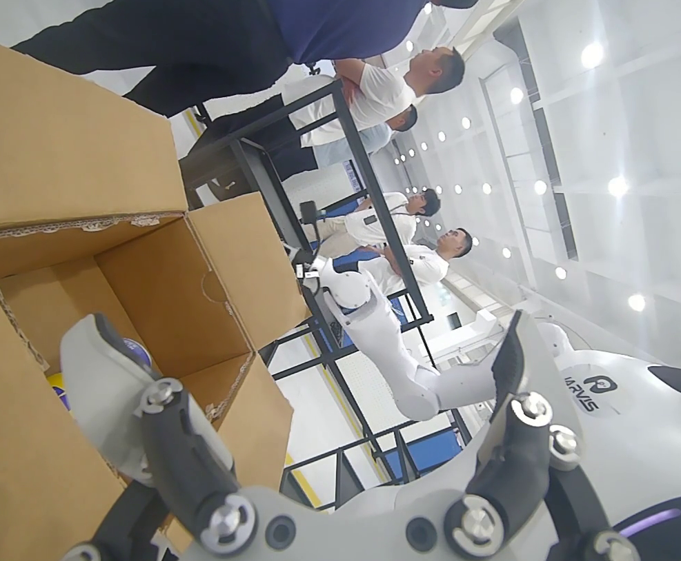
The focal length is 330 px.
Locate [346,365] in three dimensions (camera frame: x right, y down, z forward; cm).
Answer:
(6.4, 88.0, 337.7)

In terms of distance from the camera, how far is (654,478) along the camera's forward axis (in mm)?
280

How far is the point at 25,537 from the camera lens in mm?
137

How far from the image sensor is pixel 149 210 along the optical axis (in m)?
0.37

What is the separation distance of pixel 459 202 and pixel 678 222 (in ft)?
10.92

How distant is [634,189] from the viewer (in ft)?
14.04

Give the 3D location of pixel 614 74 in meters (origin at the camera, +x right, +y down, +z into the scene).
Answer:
(3.428, -2.607, 3.912)

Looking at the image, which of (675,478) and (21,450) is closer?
(21,450)

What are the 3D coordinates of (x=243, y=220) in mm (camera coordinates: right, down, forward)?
(-142, -87, 495)

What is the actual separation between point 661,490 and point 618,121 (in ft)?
18.18

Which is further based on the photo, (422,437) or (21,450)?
(422,437)

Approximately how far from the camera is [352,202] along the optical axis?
311.3cm

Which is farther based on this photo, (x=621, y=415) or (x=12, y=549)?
(x=621, y=415)

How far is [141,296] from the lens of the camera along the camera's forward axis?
0.47 meters

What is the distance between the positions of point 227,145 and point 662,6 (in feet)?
17.11

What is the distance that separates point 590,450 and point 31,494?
1.509 feet

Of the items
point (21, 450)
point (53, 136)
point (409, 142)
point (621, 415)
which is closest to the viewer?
point (21, 450)

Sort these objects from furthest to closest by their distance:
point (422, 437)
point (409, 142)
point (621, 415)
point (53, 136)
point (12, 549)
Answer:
1. point (409, 142)
2. point (422, 437)
3. point (621, 415)
4. point (53, 136)
5. point (12, 549)

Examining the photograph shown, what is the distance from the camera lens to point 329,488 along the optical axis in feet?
7.41

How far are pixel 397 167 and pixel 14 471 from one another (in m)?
6.64

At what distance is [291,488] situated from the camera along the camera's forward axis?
171.6 centimetres

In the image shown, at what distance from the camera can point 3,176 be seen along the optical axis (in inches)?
7.99

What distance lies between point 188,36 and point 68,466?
1145 millimetres
